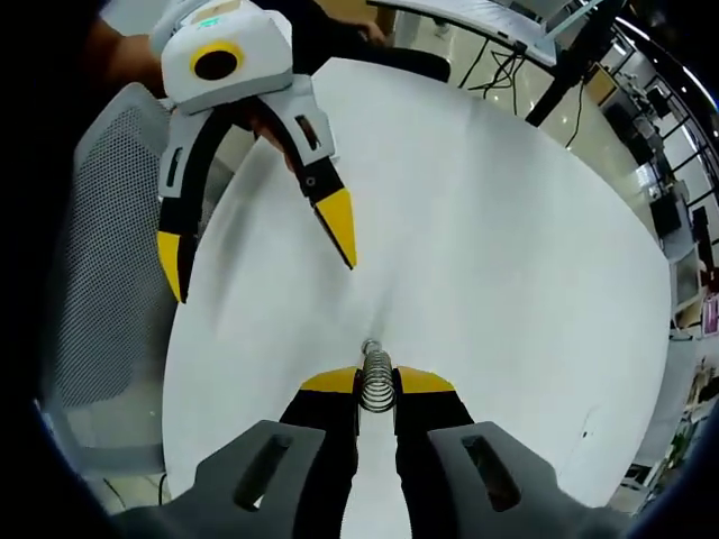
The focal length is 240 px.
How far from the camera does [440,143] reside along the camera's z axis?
0.260 m

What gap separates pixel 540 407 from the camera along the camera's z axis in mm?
192

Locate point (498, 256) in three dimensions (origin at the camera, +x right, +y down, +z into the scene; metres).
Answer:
(0.138, -0.010, 0.230)

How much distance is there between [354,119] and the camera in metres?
0.259

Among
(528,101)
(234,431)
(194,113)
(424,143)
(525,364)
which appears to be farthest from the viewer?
(528,101)

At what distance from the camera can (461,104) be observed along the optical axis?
0.287 metres

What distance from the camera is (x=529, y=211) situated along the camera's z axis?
250 mm

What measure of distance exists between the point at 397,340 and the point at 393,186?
0.501ft

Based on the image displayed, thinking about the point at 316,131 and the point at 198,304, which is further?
the point at 198,304

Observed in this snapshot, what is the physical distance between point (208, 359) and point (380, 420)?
17.3 centimetres

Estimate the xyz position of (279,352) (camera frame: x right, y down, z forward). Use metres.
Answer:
(-0.080, 0.076, 0.191)

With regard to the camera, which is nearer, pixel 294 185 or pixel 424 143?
pixel 294 185

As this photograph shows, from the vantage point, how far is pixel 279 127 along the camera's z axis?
0.116 m

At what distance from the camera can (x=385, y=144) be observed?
25.2 cm

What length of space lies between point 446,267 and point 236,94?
0.714ft

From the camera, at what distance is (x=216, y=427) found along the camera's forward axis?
6.40 inches

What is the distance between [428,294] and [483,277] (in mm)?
64

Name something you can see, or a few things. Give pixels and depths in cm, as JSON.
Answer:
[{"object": "spring", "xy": [378, 380], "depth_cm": 10.4}]
